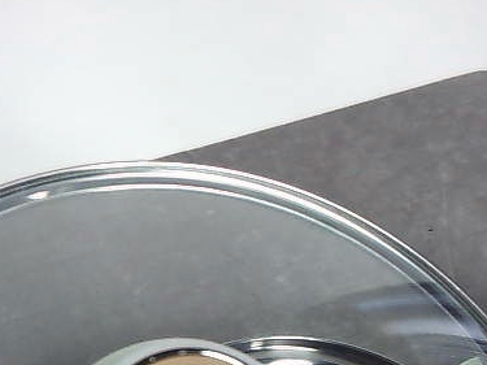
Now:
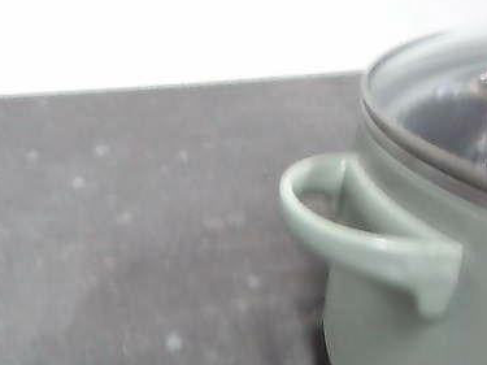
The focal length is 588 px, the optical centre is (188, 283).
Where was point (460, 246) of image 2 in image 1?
out of view
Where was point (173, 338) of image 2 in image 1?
out of view
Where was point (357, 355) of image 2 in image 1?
out of view
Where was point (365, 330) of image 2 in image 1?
out of view
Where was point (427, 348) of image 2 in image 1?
out of view
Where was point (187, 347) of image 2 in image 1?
out of view
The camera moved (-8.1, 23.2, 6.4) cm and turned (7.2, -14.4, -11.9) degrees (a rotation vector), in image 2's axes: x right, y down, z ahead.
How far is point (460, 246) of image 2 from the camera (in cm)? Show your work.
Match in image 1: out of view, so can't triangulate
Depth ≈ 17.4 cm
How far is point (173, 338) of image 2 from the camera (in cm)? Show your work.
Match in image 1: out of view, so can't triangulate
Depth ≈ 33.8 cm
